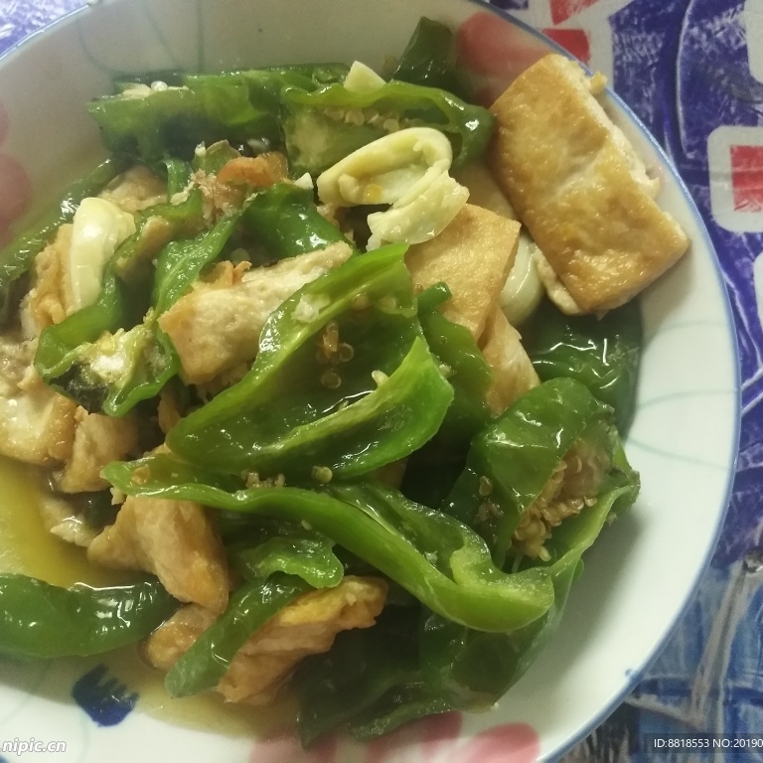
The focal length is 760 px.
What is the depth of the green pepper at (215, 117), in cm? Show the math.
Edges: (88, 109), (345, 70)
Actual size ≈ 8.4 cm
Apparent size = sqrt((345 - 88)^2 + (109 - 70)^2) = 260 px
Depth = focal length * actual size / apparent size = 760 * 8.4 / 260 = 24.6 cm
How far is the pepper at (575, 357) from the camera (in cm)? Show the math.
Edges: (624, 304), (624, 436)
Actual size ≈ 4.1 cm
Apparent size = 436 - 304 = 132 px
Depth = focal length * actual size / apparent size = 760 * 4.1 / 132 = 23.6 cm
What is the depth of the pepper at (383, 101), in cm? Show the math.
Edges: (286, 89), (479, 157)
Actual size ≈ 6.4 cm
Apparent size = sqrt((479 - 286)^2 + (157 - 89)^2) = 205 px
Depth = focal length * actual size / apparent size = 760 * 6.4 / 205 = 23.7 cm
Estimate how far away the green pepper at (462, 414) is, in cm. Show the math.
Edges: (444, 284), (426, 505)
Actual size ≈ 6.7 cm
Apparent size = sqrt((444 - 426)^2 + (505 - 284)^2) = 222 px
Depth = focal length * actual size / apparent size = 760 * 6.7 / 222 = 22.9 cm
